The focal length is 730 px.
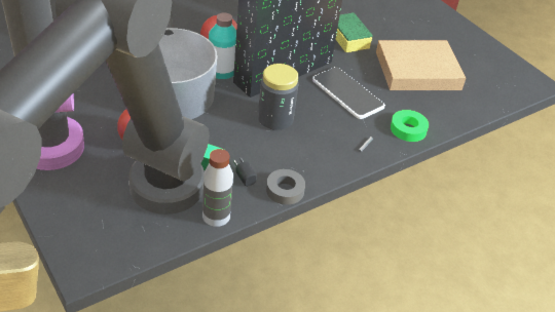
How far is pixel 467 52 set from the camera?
158.1cm

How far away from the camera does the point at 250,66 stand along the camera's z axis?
4.462 ft

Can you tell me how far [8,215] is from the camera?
2334 mm

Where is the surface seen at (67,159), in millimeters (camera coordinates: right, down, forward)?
(-353, 6, 1218)

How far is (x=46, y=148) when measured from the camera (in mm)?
1209

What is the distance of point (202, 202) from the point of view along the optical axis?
1.16 m

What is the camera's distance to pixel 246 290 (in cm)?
221.6

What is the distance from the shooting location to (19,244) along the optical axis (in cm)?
83.0

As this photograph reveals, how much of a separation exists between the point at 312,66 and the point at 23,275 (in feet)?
2.71

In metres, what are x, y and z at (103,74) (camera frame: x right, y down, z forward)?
(-0.342, -0.160, 1.418)

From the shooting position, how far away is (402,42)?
5.023 feet

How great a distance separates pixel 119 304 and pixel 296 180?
3.617ft

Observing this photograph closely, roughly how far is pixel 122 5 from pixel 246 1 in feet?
1.66

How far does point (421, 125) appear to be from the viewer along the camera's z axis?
4.474 ft

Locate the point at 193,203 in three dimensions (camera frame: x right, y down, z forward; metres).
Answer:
(-0.136, 0.077, 1.188)
